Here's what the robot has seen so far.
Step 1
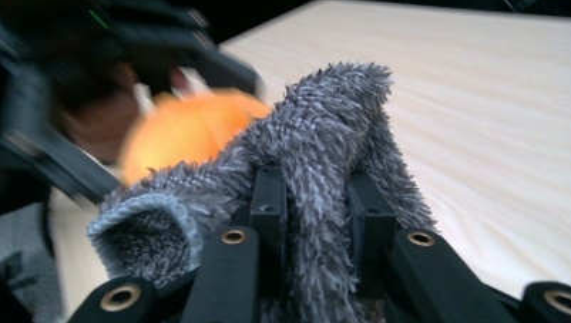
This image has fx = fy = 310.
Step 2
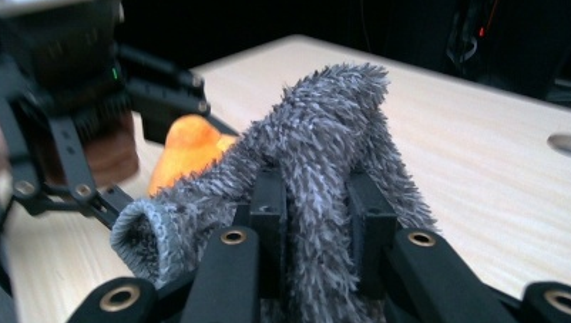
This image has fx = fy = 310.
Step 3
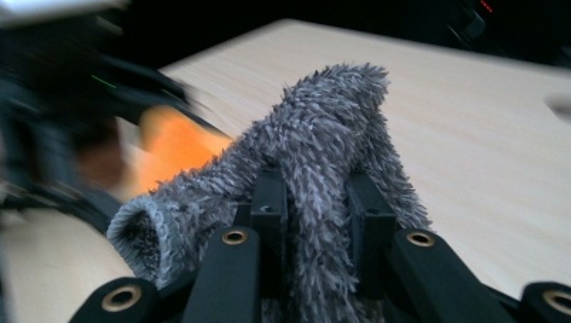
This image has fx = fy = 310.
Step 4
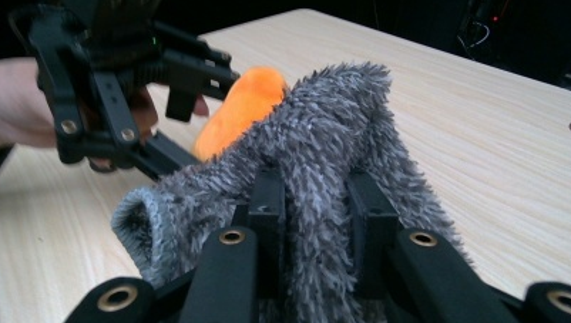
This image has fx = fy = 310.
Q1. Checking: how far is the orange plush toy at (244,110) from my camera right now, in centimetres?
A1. The orange plush toy at (244,110) is at a depth of 15.0 centimetres.

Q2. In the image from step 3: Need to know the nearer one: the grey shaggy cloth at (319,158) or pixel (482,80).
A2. Between the grey shaggy cloth at (319,158) and pixel (482,80), the lens is nearest to the grey shaggy cloth at (319,158).

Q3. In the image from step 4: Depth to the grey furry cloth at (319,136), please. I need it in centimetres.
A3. From the lens, the grey furry cloth at (319,136) is about 8.7 centimetres away.

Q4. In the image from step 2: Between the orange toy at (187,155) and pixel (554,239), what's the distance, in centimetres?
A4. The distance from the orange toy at (187,155) to pixel (554,239) is 29.7 centimetres.

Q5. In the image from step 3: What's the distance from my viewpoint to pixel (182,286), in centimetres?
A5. Pixel (182,286) is at a depth of 6.5 centimetres.

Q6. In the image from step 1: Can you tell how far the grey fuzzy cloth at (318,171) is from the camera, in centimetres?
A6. The grey fuzzy cloth at (318,171) is at a depth of 8.5 centimetres.

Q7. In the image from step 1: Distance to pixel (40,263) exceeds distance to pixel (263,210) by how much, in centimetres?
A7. The front-to-back separation from pixel (263,210) back to pixel (40,263) is 114.9 centimetres.

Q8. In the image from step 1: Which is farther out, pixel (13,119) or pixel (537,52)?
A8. Of pixel (13,119) and pixel (537,52), the one with the larger depth is pixel (537,52).

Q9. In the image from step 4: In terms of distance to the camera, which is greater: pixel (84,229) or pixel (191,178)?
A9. Out of pixel (84,229) and pixel (191,178), the one further from the camera is pixel (84,229).

